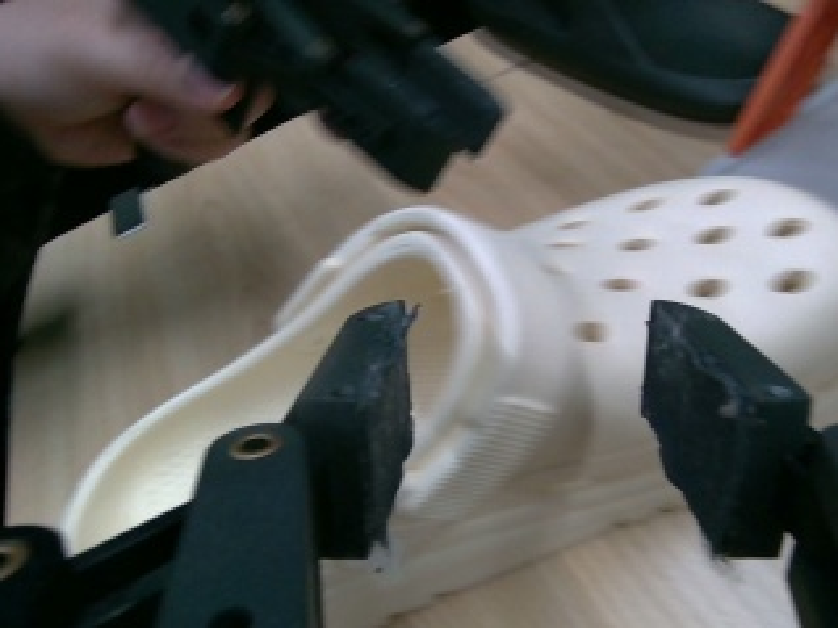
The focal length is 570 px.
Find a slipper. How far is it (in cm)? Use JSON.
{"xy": [531, 466], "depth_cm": 15.2}
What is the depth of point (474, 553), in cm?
17.1
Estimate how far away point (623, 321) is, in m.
0.17
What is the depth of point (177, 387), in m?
0.27
